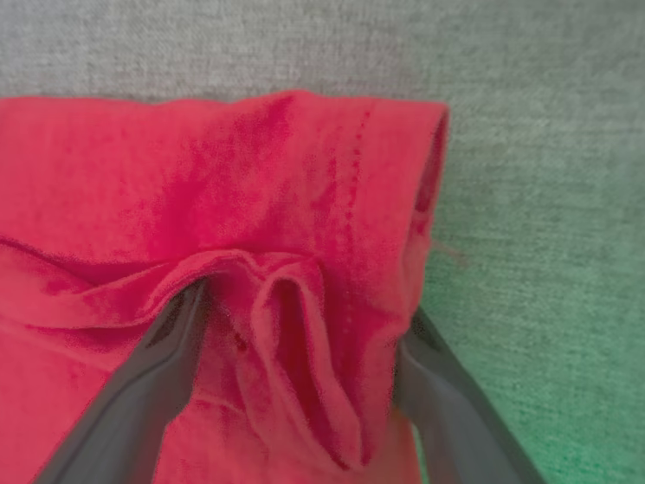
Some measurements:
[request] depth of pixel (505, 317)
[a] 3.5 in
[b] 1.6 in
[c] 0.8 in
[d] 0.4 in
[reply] a
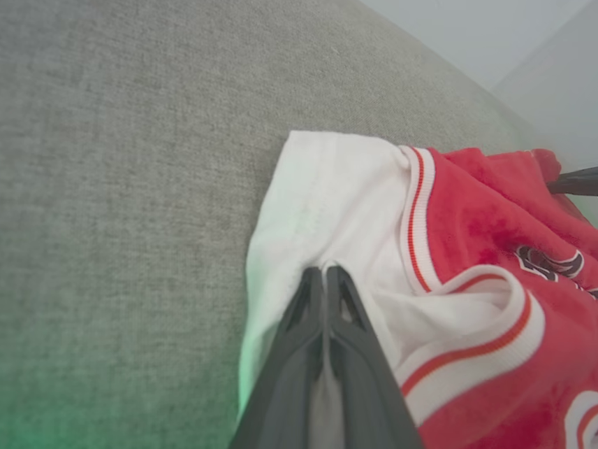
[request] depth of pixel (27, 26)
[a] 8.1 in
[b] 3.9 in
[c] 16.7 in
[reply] b
